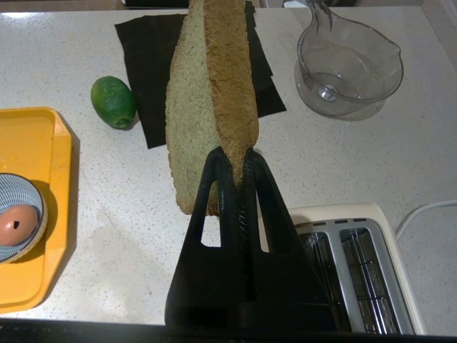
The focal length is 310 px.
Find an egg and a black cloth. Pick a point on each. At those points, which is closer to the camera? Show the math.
Egg: pixel (14, 226), depth ≈ 39.0 cm
Black cloth: pixel (149, 34), depth ≈ 61.1 cm
Comparison: 39.0 < 61.1
Answer: egg
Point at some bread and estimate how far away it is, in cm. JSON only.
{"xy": [200, 79], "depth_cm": 12.7}
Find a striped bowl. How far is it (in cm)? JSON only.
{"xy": [1, 191], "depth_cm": 41.3}
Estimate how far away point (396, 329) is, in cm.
26.2
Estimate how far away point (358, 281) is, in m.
0.279
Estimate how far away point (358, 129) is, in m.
0.549
